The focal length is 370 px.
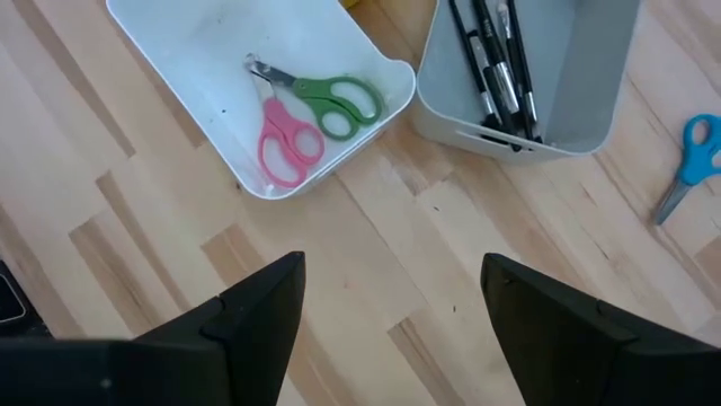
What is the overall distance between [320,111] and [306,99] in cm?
1.6

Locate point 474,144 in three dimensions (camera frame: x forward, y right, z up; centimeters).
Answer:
(28.5, 8.9, 4.7)

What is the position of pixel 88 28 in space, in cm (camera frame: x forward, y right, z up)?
(32.6, -24.4, 15.8)

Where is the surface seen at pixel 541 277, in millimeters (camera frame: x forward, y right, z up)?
(85, 42, -17)

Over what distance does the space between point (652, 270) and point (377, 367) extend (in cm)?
26.1

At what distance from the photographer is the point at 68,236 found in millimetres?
313

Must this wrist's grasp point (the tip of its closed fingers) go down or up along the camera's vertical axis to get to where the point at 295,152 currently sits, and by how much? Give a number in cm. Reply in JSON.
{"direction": "up", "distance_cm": 6.3}

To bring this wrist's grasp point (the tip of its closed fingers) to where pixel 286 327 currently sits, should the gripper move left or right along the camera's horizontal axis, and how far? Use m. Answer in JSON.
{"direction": "left", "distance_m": 0.029}

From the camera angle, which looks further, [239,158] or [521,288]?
[239,158]

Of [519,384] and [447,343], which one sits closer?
[519,384]

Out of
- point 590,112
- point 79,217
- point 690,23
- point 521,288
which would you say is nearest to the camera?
point 521,288

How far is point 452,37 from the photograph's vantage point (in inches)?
13.08

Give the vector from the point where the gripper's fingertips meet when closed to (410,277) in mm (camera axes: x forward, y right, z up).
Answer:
(211, 33, -45)

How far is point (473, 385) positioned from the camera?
1.035 ft

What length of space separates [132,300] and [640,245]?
0.450 m

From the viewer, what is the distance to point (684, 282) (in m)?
0.328

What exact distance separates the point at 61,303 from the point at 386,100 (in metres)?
0.327

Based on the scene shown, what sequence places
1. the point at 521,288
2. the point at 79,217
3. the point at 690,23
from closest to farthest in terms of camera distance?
the point at 521,288
the point at 79,217
the point at 690,23

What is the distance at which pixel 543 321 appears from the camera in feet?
0.248

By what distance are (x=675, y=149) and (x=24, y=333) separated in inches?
23.12

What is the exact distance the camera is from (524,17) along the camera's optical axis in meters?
0.336

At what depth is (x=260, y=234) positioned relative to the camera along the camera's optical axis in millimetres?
319

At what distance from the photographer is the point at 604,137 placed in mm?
250

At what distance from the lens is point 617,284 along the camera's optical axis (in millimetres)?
326

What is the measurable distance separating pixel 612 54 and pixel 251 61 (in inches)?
11.37

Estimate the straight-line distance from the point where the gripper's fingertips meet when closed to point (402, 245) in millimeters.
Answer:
215

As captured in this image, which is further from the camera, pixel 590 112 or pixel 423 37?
pixel 423 37
